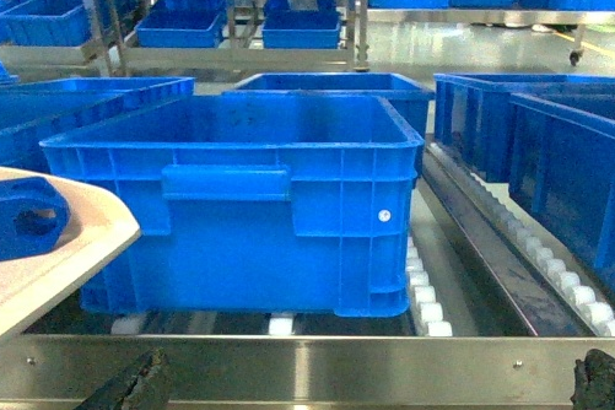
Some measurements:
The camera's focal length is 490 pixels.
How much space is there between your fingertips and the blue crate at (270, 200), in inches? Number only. 12.0
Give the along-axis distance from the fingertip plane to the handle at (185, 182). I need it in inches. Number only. 11.4
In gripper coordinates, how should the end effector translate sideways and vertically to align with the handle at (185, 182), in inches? left by 4.9; down by 2.9
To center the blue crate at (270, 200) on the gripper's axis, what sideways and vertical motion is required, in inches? left by 2.3; down by 3.5
